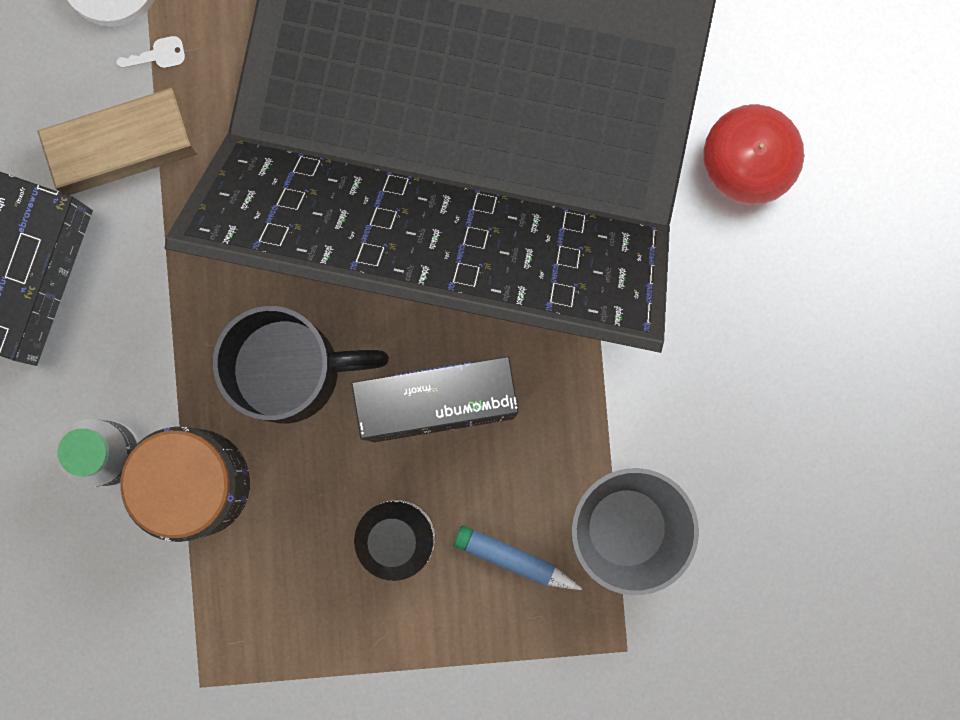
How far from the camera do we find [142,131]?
4.766 ft

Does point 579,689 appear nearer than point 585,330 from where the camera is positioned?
No

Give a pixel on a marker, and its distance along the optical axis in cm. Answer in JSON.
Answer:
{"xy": [512, 559], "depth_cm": 146.7}

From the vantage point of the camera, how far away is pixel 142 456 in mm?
1368

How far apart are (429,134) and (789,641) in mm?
417

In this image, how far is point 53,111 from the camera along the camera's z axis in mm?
1496

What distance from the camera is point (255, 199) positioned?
1391mm

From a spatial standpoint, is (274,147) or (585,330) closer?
(585,330)

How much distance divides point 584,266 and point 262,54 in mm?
274

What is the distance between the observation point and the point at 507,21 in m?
1.487

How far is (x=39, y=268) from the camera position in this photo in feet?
4.647

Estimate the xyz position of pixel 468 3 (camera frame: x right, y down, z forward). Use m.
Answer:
(-0.008, -0.240, 1.488)

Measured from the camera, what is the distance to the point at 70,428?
1.408 metres

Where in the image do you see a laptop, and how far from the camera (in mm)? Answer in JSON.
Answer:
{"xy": [462, 155], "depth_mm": 1482}

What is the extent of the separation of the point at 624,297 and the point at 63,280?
38.5 cm

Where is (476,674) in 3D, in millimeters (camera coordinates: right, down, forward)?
(-2, 210, 1479)

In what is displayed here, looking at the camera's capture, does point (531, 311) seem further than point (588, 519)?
No

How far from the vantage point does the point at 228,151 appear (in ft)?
4.776

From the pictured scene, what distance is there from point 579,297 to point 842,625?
12.29 inches
